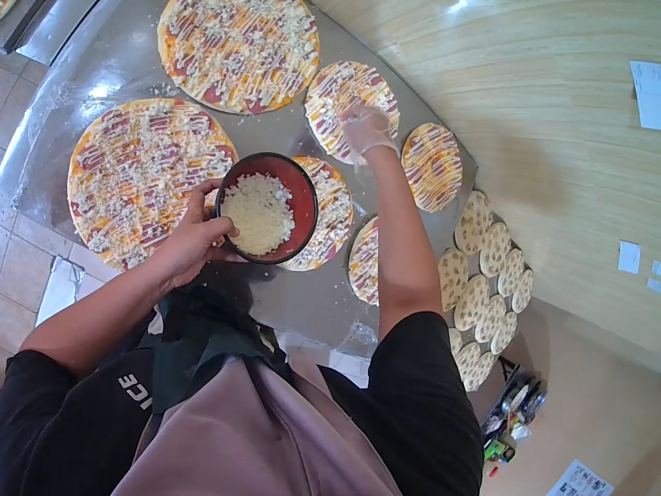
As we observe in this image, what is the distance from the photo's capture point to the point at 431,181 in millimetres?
698

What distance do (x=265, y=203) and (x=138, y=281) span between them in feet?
0.71

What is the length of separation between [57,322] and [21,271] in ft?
3.65

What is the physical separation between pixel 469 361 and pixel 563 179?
2.566 feet

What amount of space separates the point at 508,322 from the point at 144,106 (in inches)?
58.10

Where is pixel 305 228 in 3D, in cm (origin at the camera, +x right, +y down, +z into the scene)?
(-3.6, -2.8, 45.0)

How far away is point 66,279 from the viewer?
930 millimetres

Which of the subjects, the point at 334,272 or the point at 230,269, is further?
the point at 334,272

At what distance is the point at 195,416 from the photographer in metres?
0.17

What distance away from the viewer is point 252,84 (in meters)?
0.46

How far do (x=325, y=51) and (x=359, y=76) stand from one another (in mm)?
81

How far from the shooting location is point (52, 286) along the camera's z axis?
2.960 feet

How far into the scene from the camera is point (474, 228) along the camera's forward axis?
931 mm

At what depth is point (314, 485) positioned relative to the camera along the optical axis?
0.16 metres

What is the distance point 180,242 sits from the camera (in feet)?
1.03

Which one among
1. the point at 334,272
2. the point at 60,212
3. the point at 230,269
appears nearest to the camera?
the point at 60,212

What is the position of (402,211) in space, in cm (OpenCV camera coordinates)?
(10.2, -5.1, 43.6)

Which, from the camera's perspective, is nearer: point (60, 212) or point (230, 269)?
point (60, 212)

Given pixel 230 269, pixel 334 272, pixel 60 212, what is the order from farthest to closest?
pixel 334 272
pixel 230 269
pixel 60 212

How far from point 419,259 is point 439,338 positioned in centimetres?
11.4

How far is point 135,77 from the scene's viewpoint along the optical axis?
1.244ft

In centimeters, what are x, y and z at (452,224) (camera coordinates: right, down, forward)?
(31.9, -6.0, 77.8)

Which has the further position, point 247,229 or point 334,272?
point 334,272
